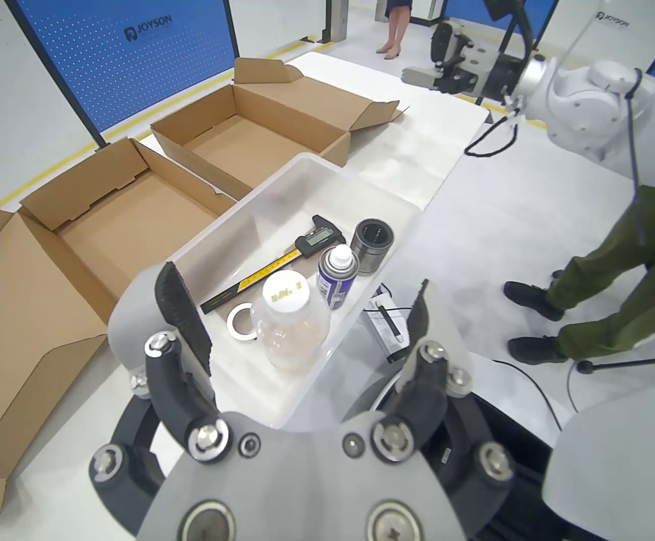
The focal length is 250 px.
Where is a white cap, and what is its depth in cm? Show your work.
Position in the image: (285, 292)
Edges: (262, 291), (309, 291)
Span in pixels = 309 − 262 = 47 px
Actual span ≈ 2.8 cm
Distance from the camera = focal length × actual span ÷ span in pixels = 250 × 2.8 ÷ 47 = 14.9 cm
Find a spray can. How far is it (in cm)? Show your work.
Position in the image: (337, 264)
Edges: (318, 267), (352, 283)
Span in pixels = √((352 − 318)² + (283 − 267)²) = 38 px
Actual span ≈ 4.1 cm
Distance from the camera = focal length × actual span ÷ span in pixels = 250 × 4.1 ÷ 38 = 27.0 cm
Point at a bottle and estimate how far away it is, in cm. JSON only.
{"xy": [289, 316], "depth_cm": 15.1}
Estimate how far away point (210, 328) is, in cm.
32.3
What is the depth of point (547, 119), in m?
0.292
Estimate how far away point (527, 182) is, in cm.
159.1
